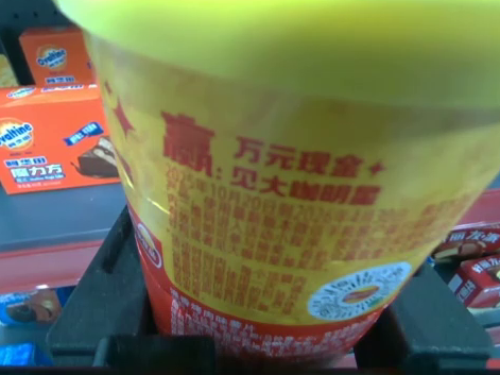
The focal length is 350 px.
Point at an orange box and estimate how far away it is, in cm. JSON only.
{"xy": [38, 125], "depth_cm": 31.0}
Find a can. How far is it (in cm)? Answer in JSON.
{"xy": [323, 115], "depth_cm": 3.8}
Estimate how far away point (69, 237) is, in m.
0.32
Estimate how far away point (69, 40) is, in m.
0.43
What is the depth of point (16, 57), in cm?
44.9
